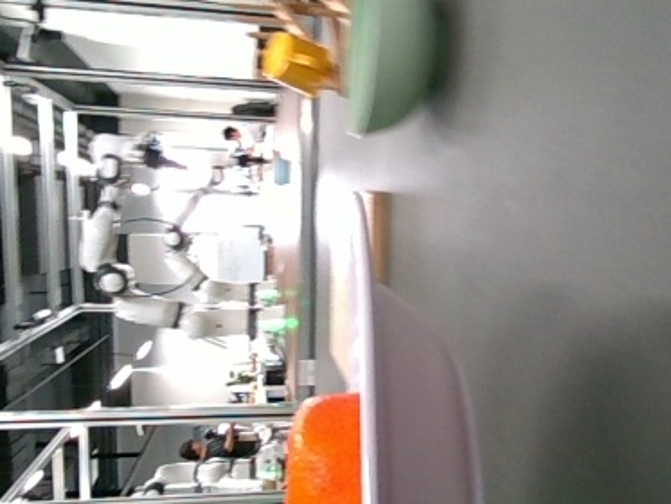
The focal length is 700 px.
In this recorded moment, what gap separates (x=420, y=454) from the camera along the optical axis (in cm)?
17.2

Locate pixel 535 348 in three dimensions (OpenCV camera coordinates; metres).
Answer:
(0.096, 0.046, 0.325)

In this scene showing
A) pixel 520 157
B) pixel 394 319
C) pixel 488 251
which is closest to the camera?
pixel 394 319

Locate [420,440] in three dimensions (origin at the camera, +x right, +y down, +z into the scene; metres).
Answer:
(0.022, 0.048, 0.174)

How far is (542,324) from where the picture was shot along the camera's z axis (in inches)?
12.49

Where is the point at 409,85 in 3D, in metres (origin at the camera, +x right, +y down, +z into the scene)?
(0.054, -0.118, 0.509)

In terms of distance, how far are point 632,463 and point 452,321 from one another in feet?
0.78

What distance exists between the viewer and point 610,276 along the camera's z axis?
0.846 feet

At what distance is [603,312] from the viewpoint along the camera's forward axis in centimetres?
26.1

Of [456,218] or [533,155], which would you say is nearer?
[533,155]

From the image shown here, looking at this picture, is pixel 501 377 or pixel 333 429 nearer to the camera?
pixel 333 429

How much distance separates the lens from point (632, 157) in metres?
0.25

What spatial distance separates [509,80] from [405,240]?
0.863 ft

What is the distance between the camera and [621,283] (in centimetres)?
24.8

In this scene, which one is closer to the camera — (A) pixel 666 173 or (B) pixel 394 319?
(B) pixel 394 319

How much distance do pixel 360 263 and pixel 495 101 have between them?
9.05 inches

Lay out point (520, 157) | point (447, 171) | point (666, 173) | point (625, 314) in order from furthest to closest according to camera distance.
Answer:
1. point (447, 171)
2. point (520, 157)
3. point (625, 314)
4. point (666, 173)

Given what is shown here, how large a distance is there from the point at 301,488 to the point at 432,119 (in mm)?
375

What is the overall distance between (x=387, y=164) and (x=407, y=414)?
0.55 m

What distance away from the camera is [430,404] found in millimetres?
182

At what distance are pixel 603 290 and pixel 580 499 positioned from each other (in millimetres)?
87

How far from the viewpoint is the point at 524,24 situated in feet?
1.18

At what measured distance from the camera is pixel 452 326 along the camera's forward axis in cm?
46.6
